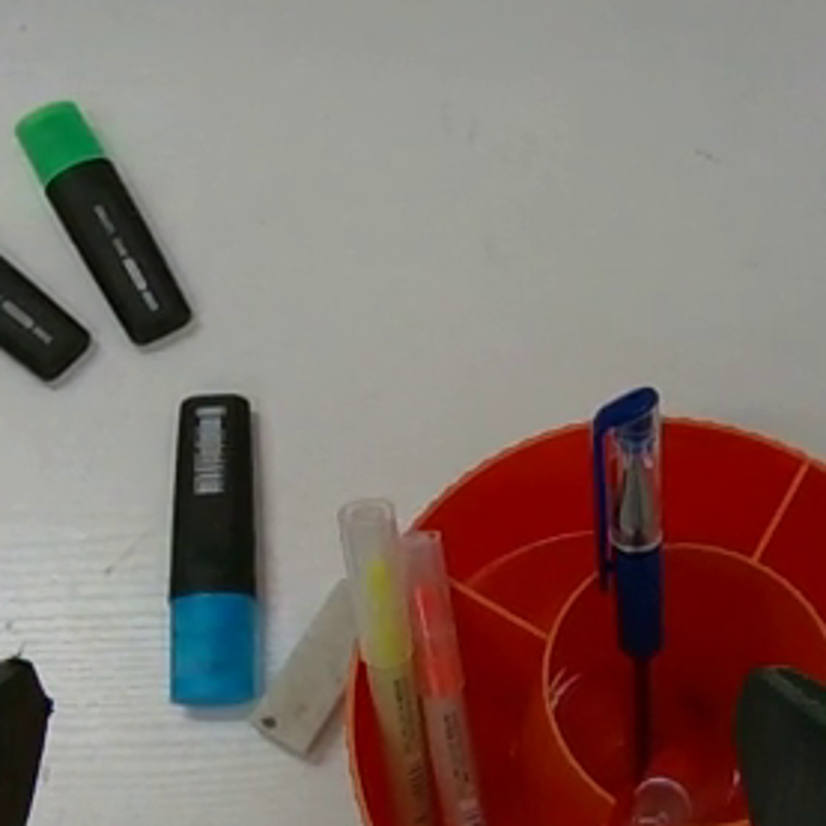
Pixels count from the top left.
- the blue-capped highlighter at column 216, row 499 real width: 2.6 centimeters
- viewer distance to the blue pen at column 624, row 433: 22.3 centimeters
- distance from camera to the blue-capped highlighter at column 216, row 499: 37.6 centimeters
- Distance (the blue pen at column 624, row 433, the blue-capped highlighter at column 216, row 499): 18.2 centimeters
